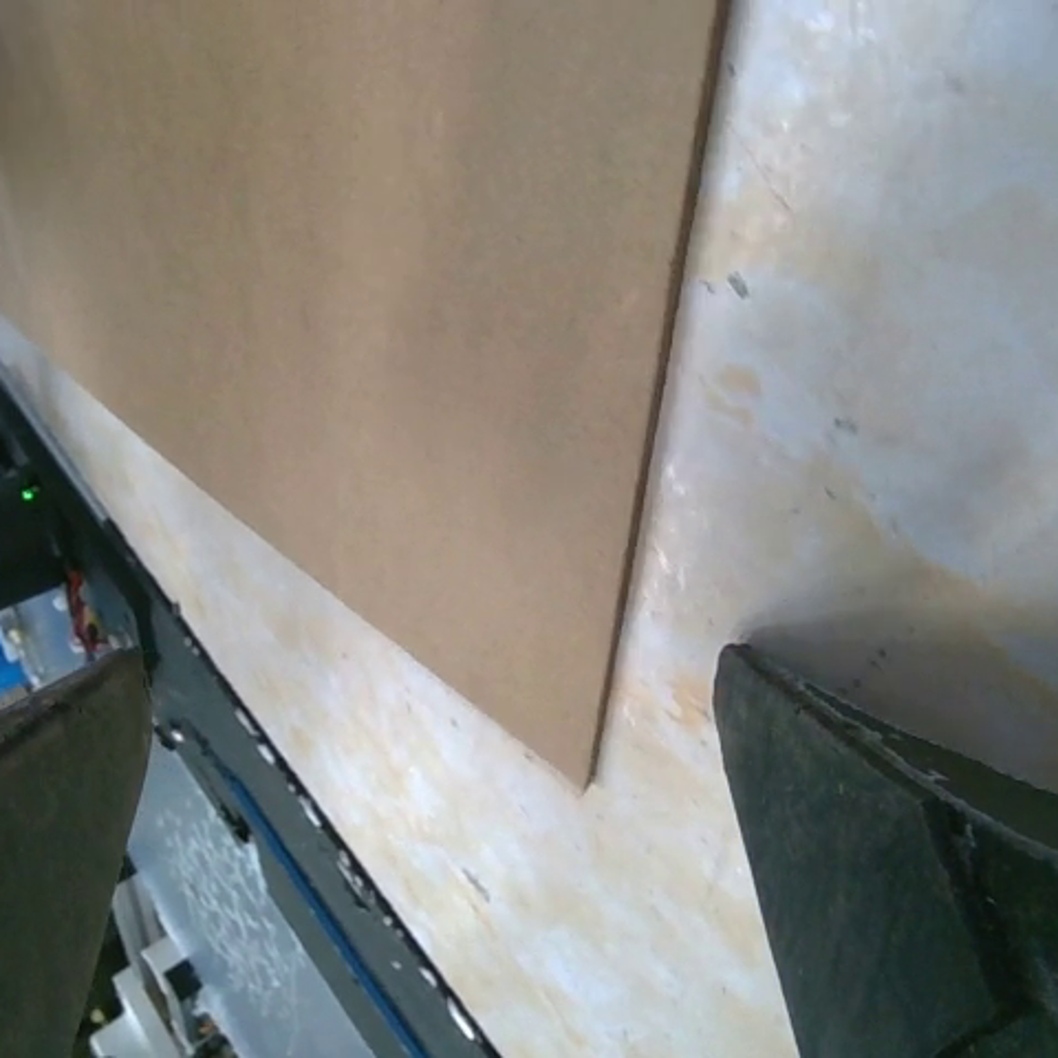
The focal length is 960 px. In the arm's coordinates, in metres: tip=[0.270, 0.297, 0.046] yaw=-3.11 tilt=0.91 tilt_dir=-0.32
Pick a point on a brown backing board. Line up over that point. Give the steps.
Brown backing board: pixel (327, 203)
Where the gripper would land: (591, 582)
Gap right in the picture ≈ -0.076 m
Gap up in the picture ≈ 0.049 m
Picture right, in the arm's axes = (cos(yaw), sin(yaw)) = (cos(-3.11), sin(-3.11)) = (-1.000, -0.032)
Picture up, in the arm's axes = (-sin(yaw), cos(yaw)) = (0.032, -1.000)
Move = gap right · picture right + gap up · picture up = -0.076 · (-1.000, -0.032) + 0.049 · (0.032, -1.000) = (0.078, -0.047) m
Target = tip + move = (0.270, 0.297) + (0.078, -0.047) = (0.348, 0.250) m
Distance to move = √(0.078² + (-0.047)²) = 0.091 m
Already lined up (within 0.02 m)? 0.091 ≥ 0.02, so no
